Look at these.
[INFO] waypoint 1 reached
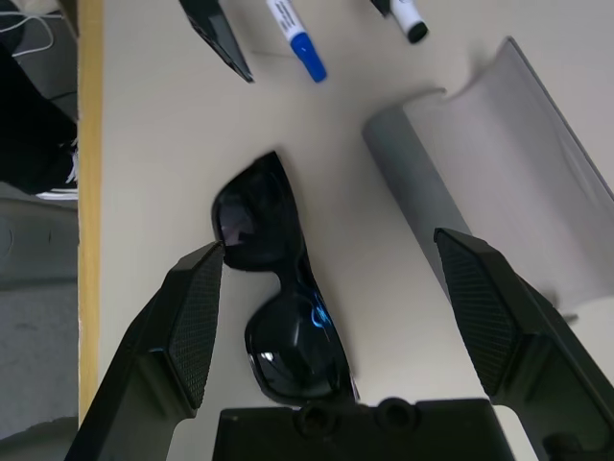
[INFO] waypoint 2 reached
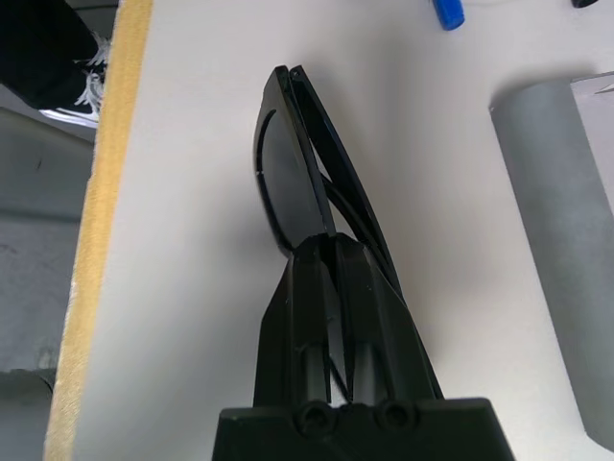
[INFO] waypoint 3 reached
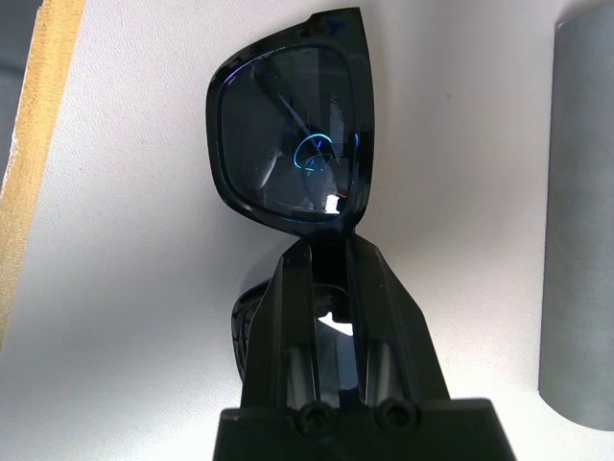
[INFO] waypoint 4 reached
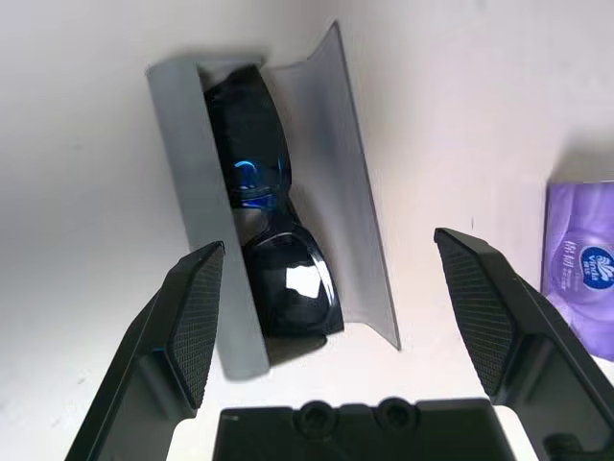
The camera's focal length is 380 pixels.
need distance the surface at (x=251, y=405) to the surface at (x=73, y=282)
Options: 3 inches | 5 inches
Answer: 5 inches
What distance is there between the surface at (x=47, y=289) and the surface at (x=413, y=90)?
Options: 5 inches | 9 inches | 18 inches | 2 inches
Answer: 9 inches
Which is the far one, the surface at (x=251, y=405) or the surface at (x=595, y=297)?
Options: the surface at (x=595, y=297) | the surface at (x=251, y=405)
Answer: the surface at (x=595, y=297)
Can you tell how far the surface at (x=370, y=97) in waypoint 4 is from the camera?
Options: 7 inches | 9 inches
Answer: 9 inches
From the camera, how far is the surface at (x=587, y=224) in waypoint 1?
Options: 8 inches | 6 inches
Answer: 8 inches
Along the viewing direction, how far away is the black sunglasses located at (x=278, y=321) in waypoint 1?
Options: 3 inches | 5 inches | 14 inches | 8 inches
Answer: 8 inches
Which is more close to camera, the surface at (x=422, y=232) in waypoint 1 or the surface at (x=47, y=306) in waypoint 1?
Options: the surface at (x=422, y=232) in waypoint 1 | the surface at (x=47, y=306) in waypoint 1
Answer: the surface at (x=422, y=232) in waypoint 1
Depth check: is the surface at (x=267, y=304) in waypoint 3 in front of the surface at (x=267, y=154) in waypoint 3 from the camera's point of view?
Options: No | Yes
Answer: Yes
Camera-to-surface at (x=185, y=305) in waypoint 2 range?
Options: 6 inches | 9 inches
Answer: 6 inches
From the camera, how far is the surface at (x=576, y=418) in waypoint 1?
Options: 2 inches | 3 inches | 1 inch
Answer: 3 inches
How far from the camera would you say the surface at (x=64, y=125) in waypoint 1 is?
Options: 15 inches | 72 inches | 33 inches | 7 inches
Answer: 33 inches
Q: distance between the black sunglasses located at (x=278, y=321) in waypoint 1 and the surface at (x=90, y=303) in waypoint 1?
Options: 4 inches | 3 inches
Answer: 4 inches
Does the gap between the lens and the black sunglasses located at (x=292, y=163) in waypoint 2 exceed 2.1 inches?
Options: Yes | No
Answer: Yes
